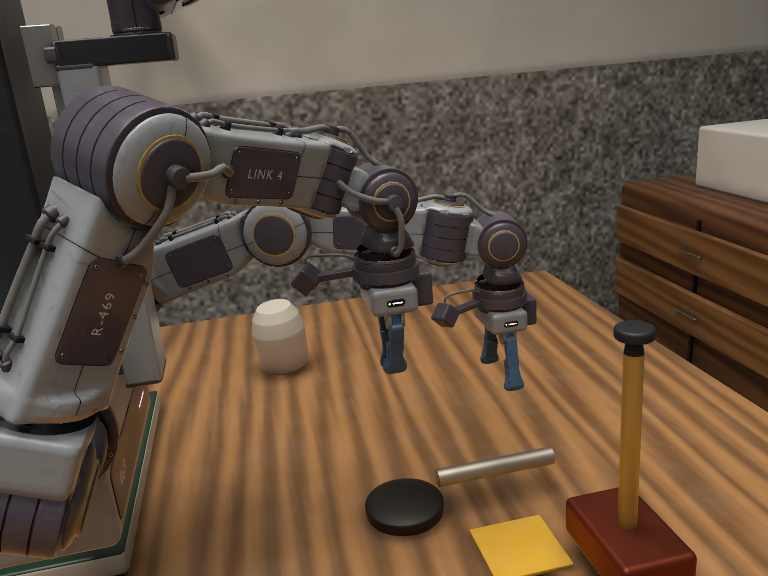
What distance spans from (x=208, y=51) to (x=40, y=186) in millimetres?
1628

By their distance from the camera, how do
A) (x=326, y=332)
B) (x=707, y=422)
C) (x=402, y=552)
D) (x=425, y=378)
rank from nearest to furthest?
(x=402, y=552) < (x=707, y=422) < (x=425, y=378) < (x=326, y=332)

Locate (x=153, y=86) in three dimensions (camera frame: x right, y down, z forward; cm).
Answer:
(-70.4, -61.5, 211.6)

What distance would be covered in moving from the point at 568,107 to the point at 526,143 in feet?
0.623

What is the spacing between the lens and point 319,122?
2235mm

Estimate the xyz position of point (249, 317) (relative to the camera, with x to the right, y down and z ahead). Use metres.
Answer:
(-0.343, 0.075, 1.768)

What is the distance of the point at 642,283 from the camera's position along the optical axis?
2.179 metres

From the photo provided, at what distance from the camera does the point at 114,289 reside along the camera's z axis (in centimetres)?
48.6

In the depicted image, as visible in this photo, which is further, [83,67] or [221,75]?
[221,75]

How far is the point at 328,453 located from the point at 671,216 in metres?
1.374

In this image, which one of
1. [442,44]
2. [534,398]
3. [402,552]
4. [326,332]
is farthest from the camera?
[442,44]

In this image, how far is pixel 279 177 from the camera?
1.923 ft

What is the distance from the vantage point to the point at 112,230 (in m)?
0.467

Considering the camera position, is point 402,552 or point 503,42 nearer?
point 402,552

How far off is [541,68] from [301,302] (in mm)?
1147

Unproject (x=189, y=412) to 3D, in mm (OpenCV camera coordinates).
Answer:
(-366, 234, 1304)

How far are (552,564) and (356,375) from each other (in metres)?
0.634

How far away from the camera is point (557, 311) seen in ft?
5.373

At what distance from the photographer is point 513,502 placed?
97.2 cm

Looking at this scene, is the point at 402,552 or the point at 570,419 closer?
the point at 402,552

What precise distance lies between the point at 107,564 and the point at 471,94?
186.0 centimetres

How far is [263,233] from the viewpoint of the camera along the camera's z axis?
0.839m

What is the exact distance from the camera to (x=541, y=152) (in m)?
2.428
